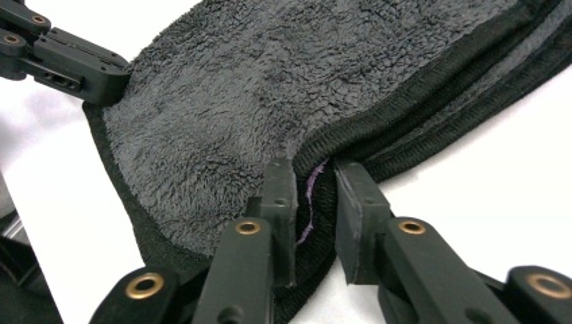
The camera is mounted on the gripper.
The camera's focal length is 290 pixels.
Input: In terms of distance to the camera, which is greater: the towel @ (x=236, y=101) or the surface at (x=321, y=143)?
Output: Farther: the towel @ (x=236, y=101)
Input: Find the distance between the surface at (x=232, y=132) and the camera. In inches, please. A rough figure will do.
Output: It's about 4 in away.
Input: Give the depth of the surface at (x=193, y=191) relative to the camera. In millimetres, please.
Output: The surface at (x=193, y=191) sits about 108 mm away.
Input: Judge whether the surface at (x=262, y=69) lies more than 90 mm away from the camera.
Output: yes
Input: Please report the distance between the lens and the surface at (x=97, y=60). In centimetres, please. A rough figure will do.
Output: About 16 cm from the camera.
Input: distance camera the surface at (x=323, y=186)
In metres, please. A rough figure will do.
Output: I'd say 0.09 m.
